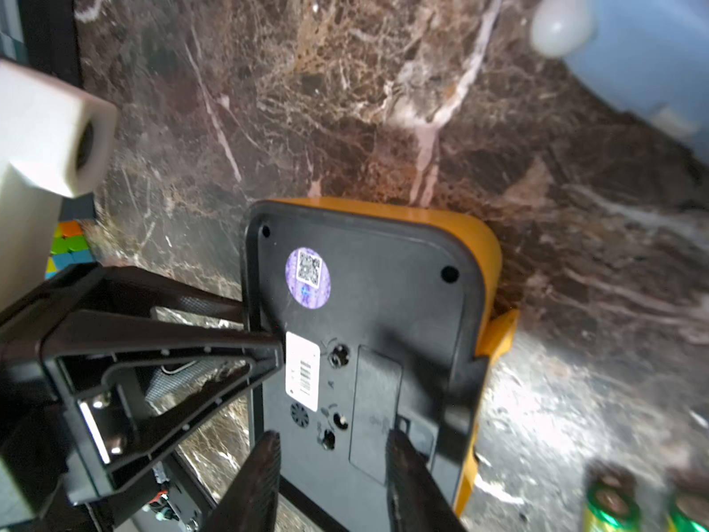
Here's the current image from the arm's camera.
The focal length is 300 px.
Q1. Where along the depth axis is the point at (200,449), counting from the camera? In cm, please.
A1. 29.5 cm

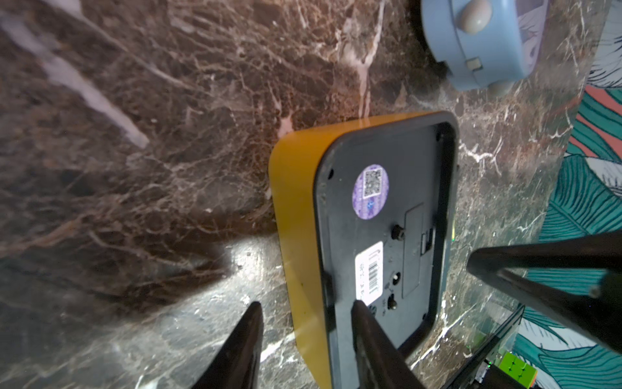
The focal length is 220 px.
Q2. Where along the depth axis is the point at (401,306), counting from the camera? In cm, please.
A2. 13.4 cm

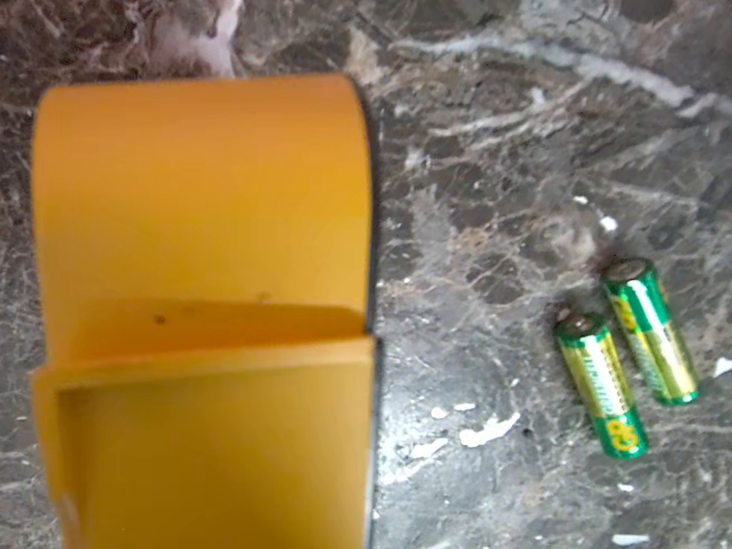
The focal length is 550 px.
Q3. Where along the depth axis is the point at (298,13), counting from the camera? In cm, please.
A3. 15.8 cm

